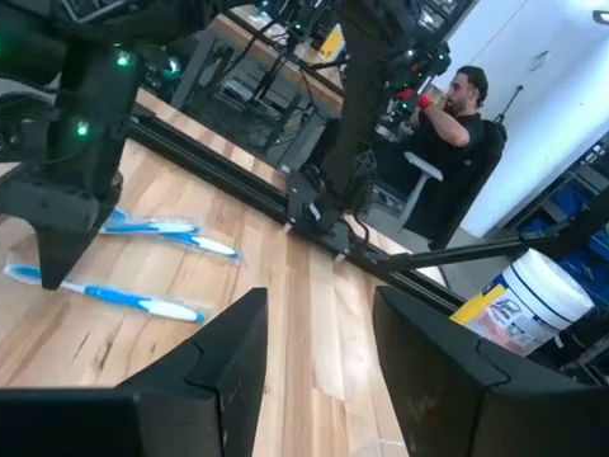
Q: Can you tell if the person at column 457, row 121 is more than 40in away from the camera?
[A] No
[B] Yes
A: [B]
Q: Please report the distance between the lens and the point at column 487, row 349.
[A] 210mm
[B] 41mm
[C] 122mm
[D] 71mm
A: [D]
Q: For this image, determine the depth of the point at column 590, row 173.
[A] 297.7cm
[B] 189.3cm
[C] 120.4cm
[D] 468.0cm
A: [D]
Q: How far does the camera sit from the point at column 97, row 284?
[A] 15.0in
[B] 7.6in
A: [A]
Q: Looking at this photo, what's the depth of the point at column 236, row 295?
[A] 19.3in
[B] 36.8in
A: [A]
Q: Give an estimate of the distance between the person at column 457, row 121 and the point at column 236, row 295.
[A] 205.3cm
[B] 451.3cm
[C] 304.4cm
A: [A]
